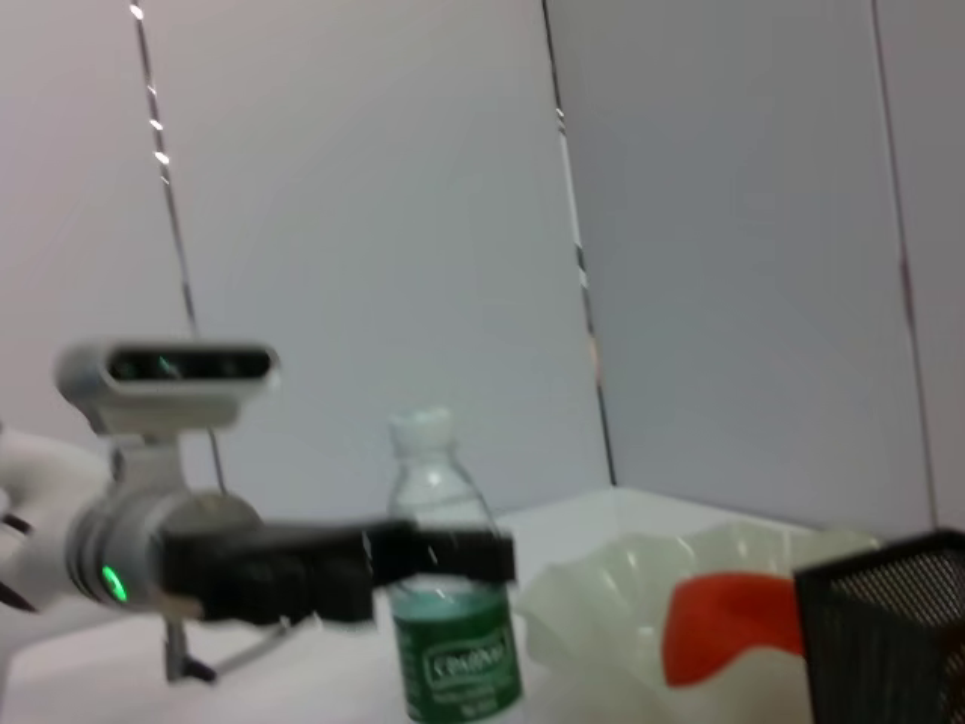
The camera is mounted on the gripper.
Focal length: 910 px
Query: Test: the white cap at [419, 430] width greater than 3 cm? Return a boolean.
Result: false
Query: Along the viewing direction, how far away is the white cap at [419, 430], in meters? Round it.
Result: around 0.44 m
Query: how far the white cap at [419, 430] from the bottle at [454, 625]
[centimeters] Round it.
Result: around 9 cm
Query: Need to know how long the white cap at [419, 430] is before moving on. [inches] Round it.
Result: around 1 in
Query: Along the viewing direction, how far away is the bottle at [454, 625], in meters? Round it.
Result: around 0.43 m
